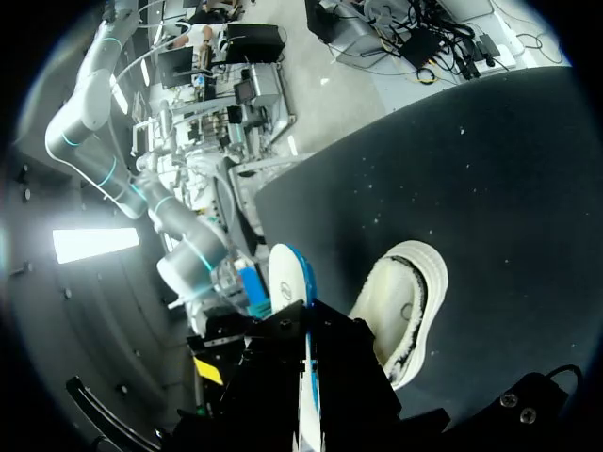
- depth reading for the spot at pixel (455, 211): 13.9 centimeters
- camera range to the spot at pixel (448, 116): 11.3 centimeters
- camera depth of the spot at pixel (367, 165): 21.5 centimeters
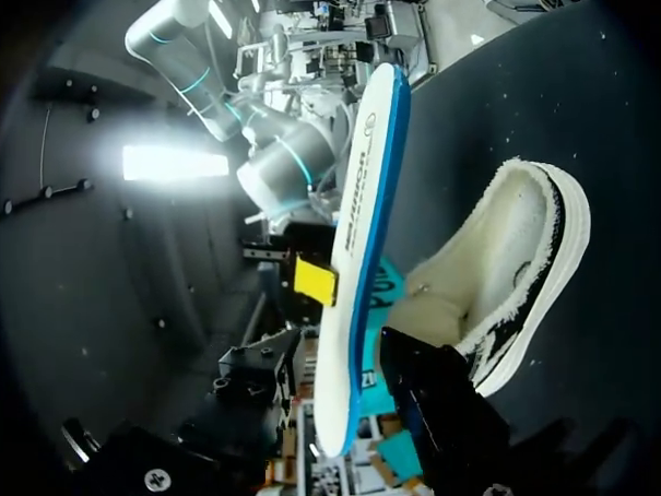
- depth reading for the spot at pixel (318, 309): 25.3 centimeters
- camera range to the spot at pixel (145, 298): 202.3 centimeters
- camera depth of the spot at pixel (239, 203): 460.4 centimeters
